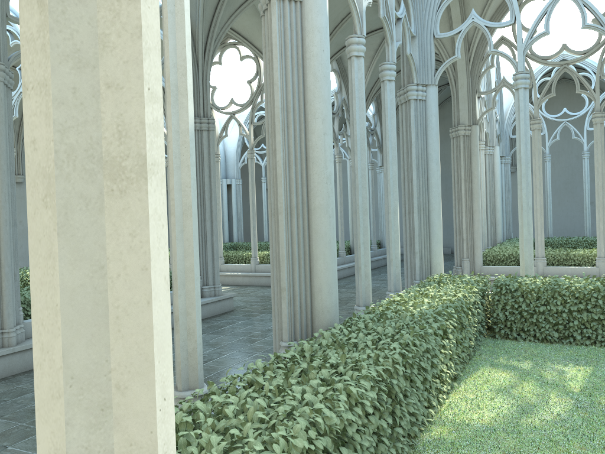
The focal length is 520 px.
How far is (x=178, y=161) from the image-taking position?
3.35 m

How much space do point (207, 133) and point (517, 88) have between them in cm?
598

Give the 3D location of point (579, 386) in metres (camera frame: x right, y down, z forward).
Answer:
(2.85, 1.63, 5.37)

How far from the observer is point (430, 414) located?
4.49 meters

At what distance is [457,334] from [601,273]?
7.83 m

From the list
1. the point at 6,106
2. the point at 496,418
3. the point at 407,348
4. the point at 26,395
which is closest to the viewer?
the point at 407,348

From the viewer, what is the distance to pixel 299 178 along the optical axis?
15.3 ft

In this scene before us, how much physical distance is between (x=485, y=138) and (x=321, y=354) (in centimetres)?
1480

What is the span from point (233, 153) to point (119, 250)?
26.4 metres

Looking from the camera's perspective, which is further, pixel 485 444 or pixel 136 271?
pixel 485 444

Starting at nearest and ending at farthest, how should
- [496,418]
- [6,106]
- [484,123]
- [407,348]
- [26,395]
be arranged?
[407,348], [496,418], [26,395], [6,106], [484,123]

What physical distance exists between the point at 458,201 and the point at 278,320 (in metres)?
9.29

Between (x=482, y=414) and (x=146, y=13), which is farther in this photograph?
(x=482, y=414)

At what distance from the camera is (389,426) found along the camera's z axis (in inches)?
142

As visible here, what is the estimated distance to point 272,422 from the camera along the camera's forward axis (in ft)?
8.18

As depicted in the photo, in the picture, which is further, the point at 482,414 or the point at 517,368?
the point at 517,368

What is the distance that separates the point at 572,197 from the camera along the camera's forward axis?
23.3 meters

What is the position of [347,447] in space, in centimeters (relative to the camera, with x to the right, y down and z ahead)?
(26, 127, 302)

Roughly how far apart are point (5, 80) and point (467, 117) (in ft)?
32.6

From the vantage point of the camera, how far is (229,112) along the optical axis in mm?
16200

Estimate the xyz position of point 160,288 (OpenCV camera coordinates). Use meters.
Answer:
(-0.18, 0.08, 0.68)

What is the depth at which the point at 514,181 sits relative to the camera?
24.3m

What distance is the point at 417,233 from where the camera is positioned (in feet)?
28.6
